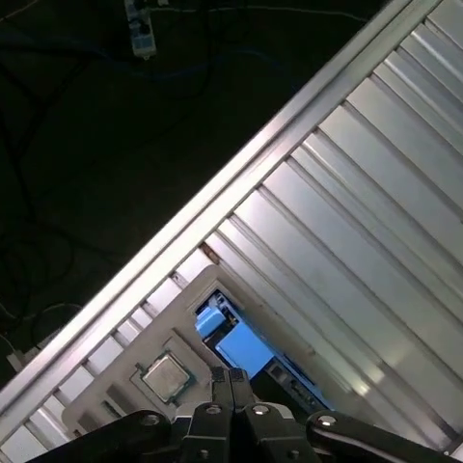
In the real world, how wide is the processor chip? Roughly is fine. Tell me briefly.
About 4 cm.
